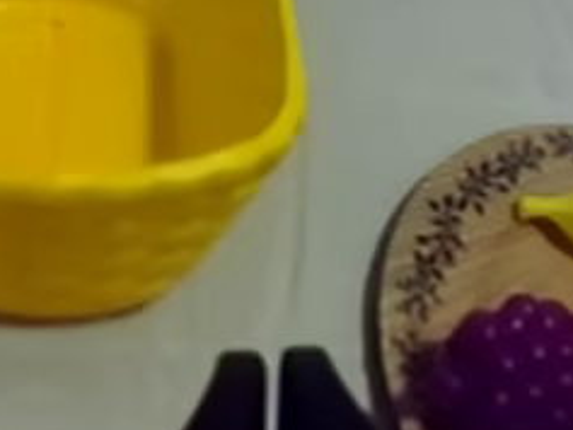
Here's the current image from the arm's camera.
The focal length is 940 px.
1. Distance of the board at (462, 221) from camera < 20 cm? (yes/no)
no
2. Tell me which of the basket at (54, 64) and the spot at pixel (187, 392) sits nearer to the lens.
the spot at pixel (187, 392)
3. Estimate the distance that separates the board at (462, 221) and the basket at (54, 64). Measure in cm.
~23.1 cm
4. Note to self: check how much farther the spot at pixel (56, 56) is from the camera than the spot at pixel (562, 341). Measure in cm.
~9.6 cm
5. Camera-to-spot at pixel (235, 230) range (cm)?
~45.7 cm
